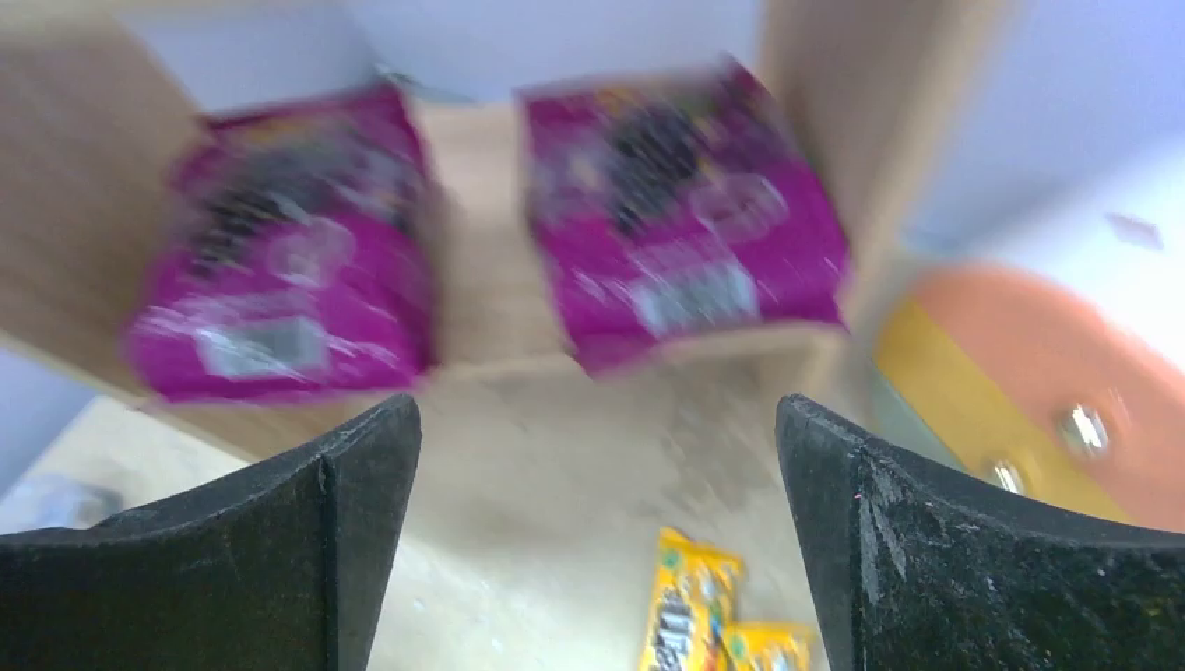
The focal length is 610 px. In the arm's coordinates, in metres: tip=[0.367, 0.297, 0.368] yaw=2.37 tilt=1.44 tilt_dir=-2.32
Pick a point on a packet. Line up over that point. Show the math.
Packet: pixel (698, 569)
Spot straight below the gripper: (658, 604)
Error right in the picture ≈ 0.030 m
Error up in the picture ≈ 0.024 m
Picture right, in the arm's axes = (cos(yaw), sin(yaw)) = (cos(2.37), sin(2.37)) = (-0.717, 0.697)
Picture up, in the arm's axes = (-sin(yaw), cos(yaw)) = (-0.697, -0.717)
Move = error right × picture right + error up × picture up = 0.030 × (-0.717, 0.697) + 0.024 × (-0.697, -0.717) = (-0.038, 0.004) m
New position = tip + move = (0.367, 0.297) + (-0.038, 0.004) = (0.329, 0.301) m
Length of the move = √((-0.038)² + 0.004²) = 0.038 m
Already lined up (within 0.02 m)? 0.038 ≥ 0.02, so no
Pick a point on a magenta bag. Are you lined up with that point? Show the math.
Magenta bag: pixel (285, 315)
Spot straight below the gripper: (658, 604)
Error right in the picture ≈ -0.156 m
Error up in the picture ≈ 0.091 m
Picture right, in the arm's axes = (cos(yaw), sin(yaw)) = (cos(2.37), sin(2.37)) = (-0.717, 0.697)
Picture up, in the arm's axes = (-sin(yaw), cos(yaw)) = (-0.697, -0.717)
Move = error right × picture right + error up × picture up = -0.156 × (-0.717, 0.697) + 0.091 × (-0.697, -0.717) = (0.048, -0.174) m
New position = tip + move = (0.367, 0.297) + (0.048, -0.174) = (0.415, 0.123) m
Length of the move = √(0.048² + (-0.174)²) = 0.180 m
Lined up (within 0.02 m)? 0.180 ≥ 0.02, so no
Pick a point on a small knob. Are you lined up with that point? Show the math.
Small knob: pixel (1079, 422)
Spot straight below the gripper: (658, 604)
Error right in the picture ≈ 0.203 m
Error up in the picture ≈ 0.048 m
Picture right, in the arm's axes = (cos(yaw), sin(yaw)) = (cos(2.37), sin(2.37)) = (-0.717, 0.697)
Picture up, in the arm's axes = (-sin(yaw), cos(yaw)) = (-0.697, -0.717)
Move = error right × picture right + error up × picture up = 0.203 × (-0.717, 0.697) + 0.048 × (-0.697, -0.717) = (-0.179, 0.107) m
New position = tip + move = (0.367, 0.297) + (-0.179, 0.107) = (0.188, 0.404) m
Length of the move = √((-0.179)² + 0.107²) = 0.209 m
Lined up (within 0.02 m)? 0.209 ≥ 0.02, so no
